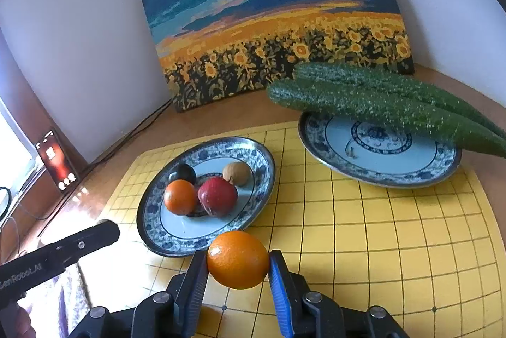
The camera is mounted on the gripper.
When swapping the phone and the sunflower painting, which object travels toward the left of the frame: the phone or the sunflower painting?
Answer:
the sunflower painting
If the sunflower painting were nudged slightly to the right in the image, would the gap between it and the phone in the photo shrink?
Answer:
no
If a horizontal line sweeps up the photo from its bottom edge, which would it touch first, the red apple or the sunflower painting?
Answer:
the red apple
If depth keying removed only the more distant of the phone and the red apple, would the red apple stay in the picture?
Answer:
yes
